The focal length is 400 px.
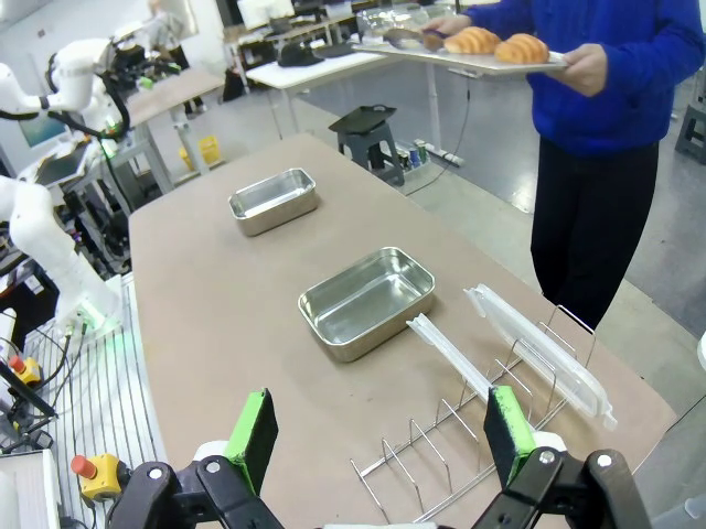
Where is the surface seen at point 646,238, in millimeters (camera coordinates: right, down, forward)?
(1609, -194, 1765)

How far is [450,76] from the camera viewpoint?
400.5cm

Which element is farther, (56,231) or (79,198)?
(79,198)

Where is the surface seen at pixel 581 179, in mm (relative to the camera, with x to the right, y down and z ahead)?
(502, -208, 759)

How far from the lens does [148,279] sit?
79.7 centimetres

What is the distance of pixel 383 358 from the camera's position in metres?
0.549

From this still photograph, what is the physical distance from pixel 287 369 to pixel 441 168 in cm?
234.9

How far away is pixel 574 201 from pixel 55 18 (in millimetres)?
6010

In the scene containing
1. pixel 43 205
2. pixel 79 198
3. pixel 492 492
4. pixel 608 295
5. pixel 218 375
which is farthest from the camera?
pixel 79 198

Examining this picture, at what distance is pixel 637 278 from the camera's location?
1.603m

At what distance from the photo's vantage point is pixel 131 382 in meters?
0.773

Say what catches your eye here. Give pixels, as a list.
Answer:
- rack (474, 424)

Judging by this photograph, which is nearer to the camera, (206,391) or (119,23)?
(206,391)

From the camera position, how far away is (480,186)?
7.839 ft

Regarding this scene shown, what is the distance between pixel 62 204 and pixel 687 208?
156.59 inches

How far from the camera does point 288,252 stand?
0.762 m

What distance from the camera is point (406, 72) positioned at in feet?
14.118

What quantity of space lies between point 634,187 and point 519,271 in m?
1.203
